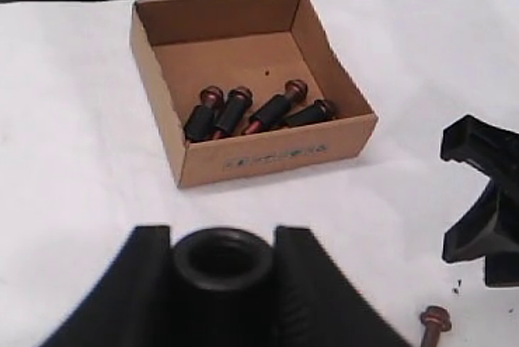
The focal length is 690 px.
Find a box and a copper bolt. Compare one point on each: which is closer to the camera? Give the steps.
Box: at (258, 40), depth ≈ 61.1 cm
Copper bolt: at (435, 318), depth ≈ 46.0 cm
Compare the depths: 46.0 < 61.1
Closer to the camera: copper bolt
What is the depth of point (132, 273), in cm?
9.7
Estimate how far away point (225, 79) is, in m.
0.57
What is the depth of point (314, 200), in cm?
51.6
